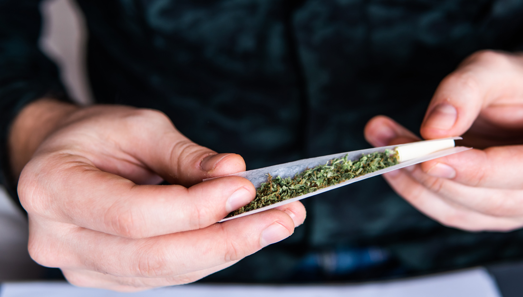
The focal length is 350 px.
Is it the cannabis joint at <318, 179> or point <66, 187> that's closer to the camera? Point <66, 187> is the nearer one.
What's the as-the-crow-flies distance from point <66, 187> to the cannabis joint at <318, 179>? Straight line: 9.1 centimeters.
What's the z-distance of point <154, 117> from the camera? Maybe 13.7 centimeters.
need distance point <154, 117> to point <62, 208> Somewhere around 4.6 centimeters.
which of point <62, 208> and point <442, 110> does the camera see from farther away Point <442, 110> sits farther back.
